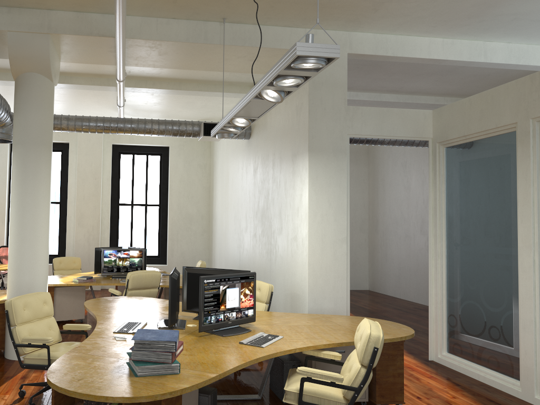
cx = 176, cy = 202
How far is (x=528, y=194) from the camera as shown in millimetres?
4896

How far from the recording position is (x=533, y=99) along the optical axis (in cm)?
487

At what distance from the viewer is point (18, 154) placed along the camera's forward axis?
609 cm

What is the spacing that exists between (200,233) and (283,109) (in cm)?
630

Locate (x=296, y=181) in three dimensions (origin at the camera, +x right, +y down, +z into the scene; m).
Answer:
(1.70, -0.30, 6.61)

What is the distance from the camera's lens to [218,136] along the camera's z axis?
5779 millimetres

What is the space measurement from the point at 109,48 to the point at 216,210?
6534 millimetres

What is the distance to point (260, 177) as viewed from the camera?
8331mm

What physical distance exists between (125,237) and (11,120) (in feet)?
41.9

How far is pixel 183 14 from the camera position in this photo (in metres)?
5.96

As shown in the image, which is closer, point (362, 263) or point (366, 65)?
point (366, 65)

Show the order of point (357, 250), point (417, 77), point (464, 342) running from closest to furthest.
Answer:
point (464, 342)
point (417, 77)
point (357, 250)

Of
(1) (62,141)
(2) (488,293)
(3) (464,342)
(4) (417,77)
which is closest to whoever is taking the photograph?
(2) (488,293)

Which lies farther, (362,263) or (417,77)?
(362,263)

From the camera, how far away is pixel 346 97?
632cm

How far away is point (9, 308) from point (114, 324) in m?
1.04

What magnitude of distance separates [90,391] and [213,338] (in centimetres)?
163

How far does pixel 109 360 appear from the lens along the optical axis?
3.47 meters

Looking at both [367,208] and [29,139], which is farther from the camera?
[367,208]

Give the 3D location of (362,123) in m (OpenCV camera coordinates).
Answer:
(2.52, -1.07, 6.33)

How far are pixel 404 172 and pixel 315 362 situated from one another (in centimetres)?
892

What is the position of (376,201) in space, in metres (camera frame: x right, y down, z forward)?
(5.64, -0.02, 13.17)

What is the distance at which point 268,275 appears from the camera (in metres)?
7.78
